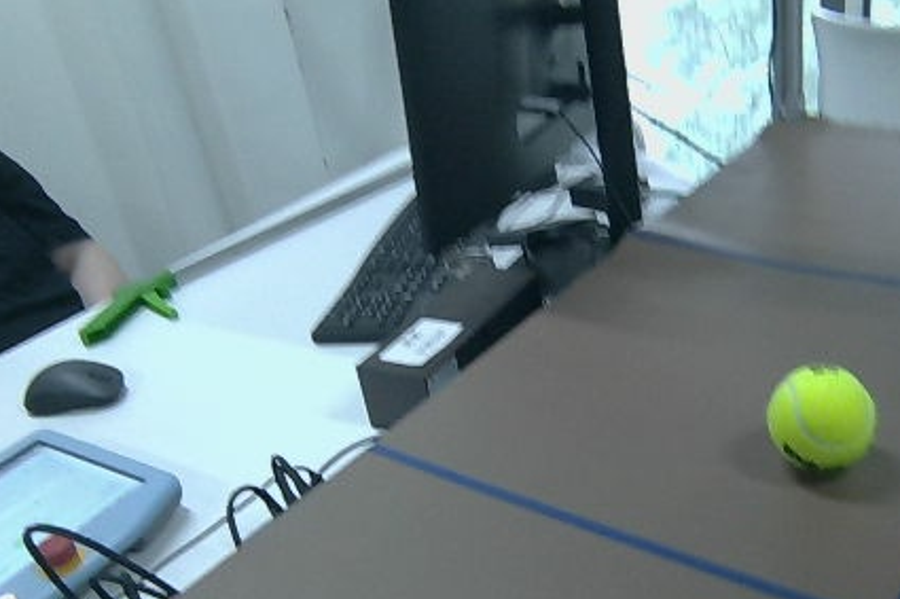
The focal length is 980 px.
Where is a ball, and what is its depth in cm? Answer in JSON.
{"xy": [820, 411], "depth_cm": 62.5}
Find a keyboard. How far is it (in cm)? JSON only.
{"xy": [401, 269], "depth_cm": 123.7}
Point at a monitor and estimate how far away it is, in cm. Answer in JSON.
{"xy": [496, 30], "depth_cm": 97.9}
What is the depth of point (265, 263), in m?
1.344
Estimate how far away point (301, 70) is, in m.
2.170
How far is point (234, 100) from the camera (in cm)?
231.0
